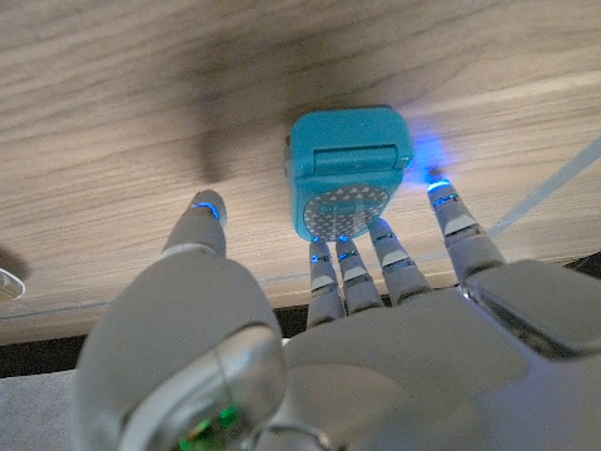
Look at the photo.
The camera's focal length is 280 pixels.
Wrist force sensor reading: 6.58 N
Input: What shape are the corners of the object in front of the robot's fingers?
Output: Its corners are rounded.
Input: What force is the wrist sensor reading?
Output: The wrist force sensor reads 6.58 N.
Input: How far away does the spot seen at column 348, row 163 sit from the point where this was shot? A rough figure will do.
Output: 12cm
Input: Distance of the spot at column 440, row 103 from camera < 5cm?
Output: no
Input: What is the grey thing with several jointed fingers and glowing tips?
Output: A robot hand
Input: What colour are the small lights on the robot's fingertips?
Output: The lights on the fingertips are blue.
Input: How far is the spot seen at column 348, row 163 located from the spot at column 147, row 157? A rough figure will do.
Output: 10cm
